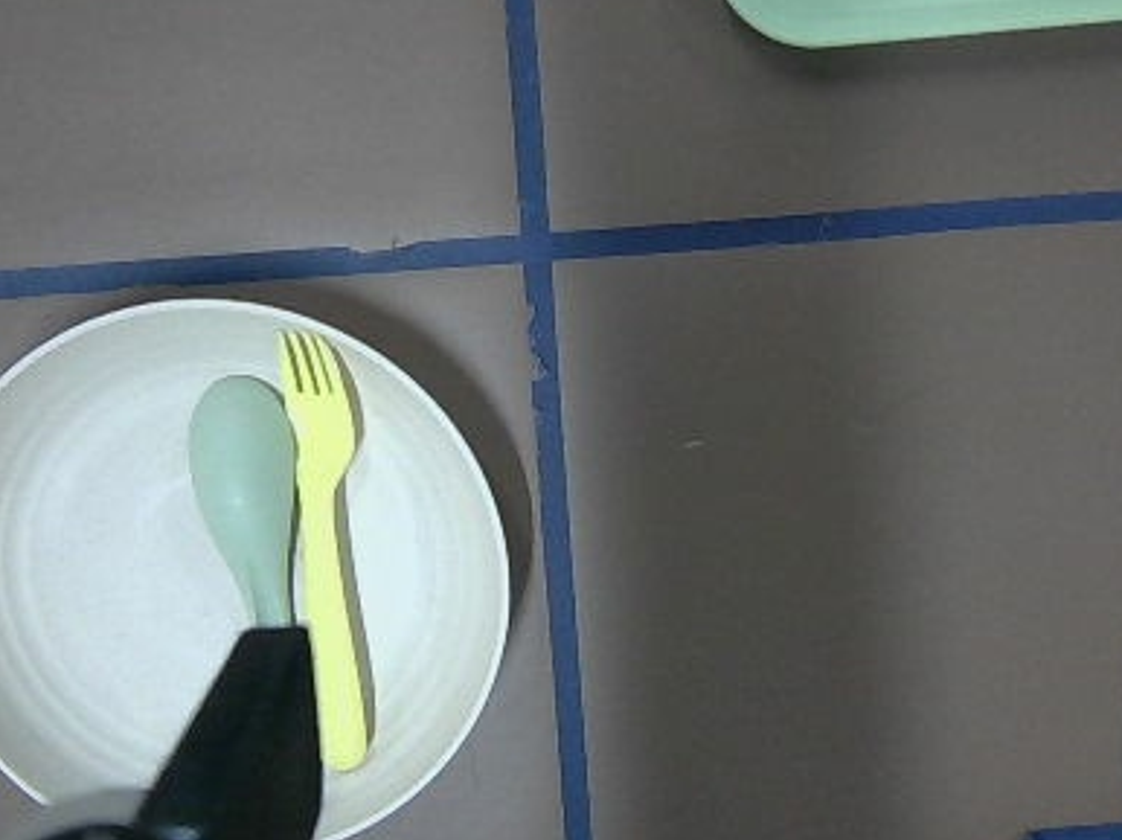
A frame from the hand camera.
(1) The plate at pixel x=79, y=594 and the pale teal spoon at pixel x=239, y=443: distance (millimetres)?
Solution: 86 mm
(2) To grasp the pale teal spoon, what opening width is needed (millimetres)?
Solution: 32 mm
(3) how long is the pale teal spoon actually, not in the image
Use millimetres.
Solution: 73 mm
